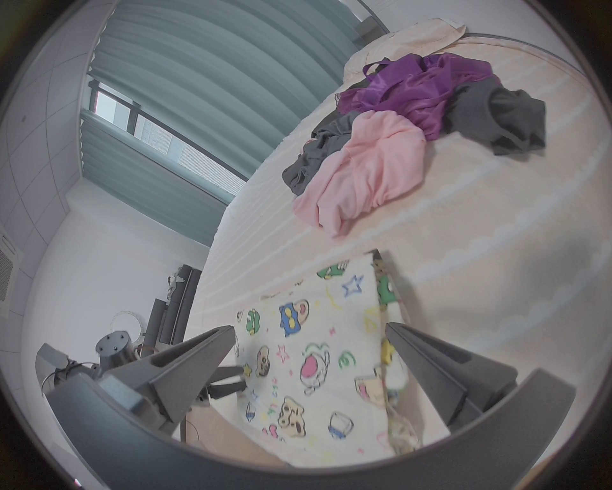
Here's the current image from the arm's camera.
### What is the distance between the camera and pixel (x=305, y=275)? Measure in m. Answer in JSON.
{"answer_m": 0.274}

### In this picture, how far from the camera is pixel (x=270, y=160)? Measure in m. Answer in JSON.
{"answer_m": 1.014}

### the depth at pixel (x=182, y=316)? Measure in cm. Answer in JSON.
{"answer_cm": 188.1}

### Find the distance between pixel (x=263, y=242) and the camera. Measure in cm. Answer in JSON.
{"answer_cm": 46.2}

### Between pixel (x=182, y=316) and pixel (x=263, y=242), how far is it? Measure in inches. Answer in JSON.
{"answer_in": 93.0}

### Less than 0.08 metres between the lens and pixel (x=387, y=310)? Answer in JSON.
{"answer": false}

